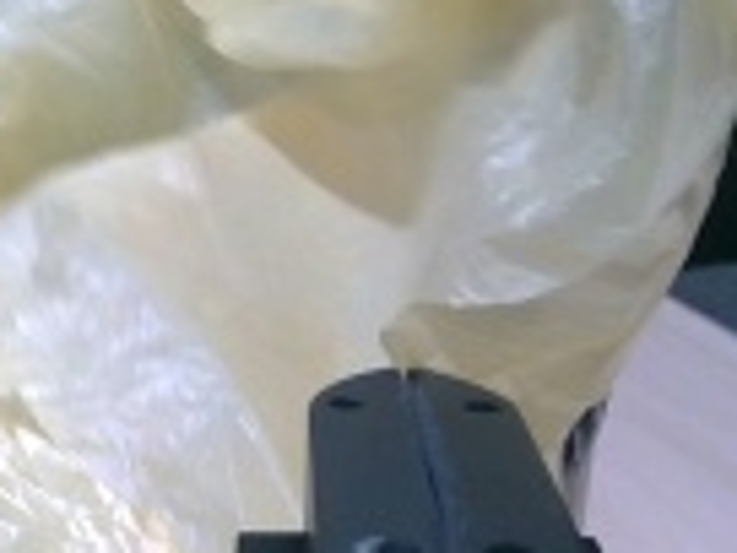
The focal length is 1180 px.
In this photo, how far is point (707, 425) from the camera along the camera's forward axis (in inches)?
26.92

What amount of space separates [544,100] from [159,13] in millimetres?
69

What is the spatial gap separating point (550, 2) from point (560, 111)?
0.02 metres

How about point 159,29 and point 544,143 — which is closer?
point 544,143

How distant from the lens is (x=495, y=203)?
0.578 ft

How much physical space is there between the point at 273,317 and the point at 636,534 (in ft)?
1.52

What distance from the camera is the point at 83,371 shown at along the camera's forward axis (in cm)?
16.4

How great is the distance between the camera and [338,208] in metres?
0.19

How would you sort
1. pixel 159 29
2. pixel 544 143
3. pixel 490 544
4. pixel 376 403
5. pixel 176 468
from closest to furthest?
pixel 490 544 < pixel 376 403 < pixel 176 468 < pixel 544 143 < pixel 159 29

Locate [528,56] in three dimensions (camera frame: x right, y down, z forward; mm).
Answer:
(24, -33, 186)

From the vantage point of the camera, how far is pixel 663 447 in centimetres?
66.6

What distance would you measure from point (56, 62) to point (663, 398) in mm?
574

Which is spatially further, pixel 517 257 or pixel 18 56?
pixel 18 56

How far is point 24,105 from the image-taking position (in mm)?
195

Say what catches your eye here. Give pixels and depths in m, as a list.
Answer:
- bag (279, 138): 0.194 m

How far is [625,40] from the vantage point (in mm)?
176

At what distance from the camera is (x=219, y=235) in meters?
0.18

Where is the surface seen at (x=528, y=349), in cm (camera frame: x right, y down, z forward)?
(2.3, 1.1, 17.0)
